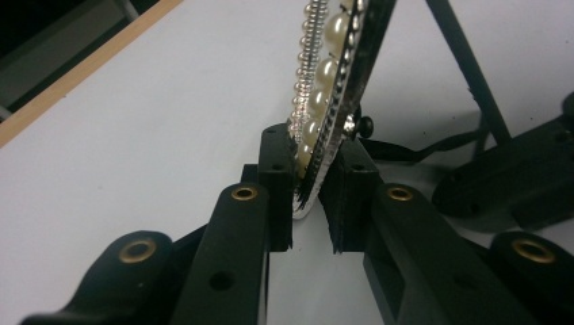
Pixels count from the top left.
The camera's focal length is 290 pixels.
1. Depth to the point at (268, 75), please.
About 23.5 cm.
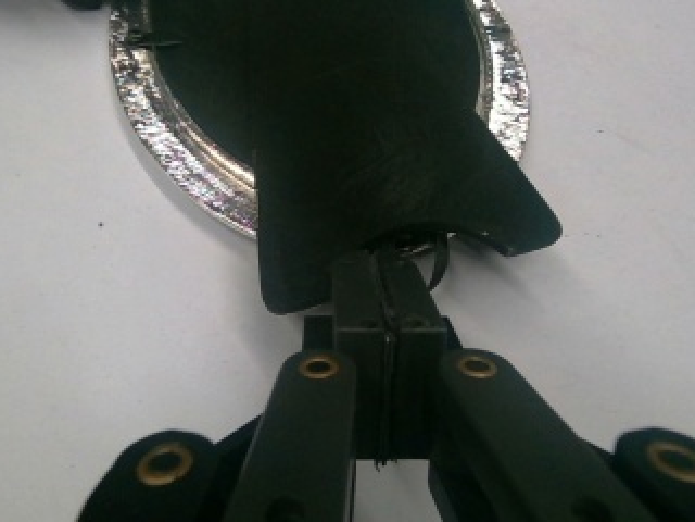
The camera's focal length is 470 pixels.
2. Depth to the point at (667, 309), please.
About 12.1 cm.
